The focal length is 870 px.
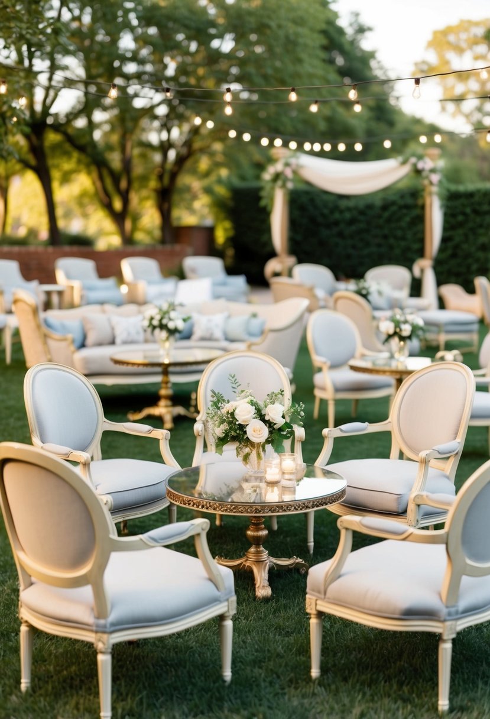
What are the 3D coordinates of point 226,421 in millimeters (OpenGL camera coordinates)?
(-78, -262, -3682)

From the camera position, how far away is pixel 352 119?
2284cm

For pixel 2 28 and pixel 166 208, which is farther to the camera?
pixel 166 208

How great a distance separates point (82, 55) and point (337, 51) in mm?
9975

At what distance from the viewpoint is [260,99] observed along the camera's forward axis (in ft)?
63.7

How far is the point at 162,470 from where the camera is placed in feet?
14.1

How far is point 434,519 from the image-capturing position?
3.98m

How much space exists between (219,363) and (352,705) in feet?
7.25

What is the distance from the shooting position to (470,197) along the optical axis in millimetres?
16547

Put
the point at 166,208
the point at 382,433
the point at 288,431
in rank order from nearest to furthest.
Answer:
1. the point at 288,431
2. the point at 382,433
3. the point at 166,208

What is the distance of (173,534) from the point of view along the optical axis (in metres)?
2.85

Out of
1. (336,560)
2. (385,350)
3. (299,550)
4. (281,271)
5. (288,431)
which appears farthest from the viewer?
(281,271)

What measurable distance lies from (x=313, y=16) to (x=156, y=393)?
43.8 feet

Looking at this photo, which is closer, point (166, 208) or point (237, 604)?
point (237, 604)

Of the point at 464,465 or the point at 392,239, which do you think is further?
the point at 392,239

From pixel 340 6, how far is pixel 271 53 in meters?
4.39

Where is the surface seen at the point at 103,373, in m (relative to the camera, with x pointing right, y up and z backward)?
(-1.30, -0.13, -7.96)

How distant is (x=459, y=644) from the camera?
11.1ft

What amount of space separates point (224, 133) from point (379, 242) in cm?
486

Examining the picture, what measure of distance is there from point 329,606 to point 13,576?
1823mm

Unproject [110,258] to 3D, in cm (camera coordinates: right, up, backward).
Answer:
(-303, 228, -1947)

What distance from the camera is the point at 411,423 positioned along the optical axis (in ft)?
14.5

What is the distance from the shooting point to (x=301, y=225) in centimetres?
1986
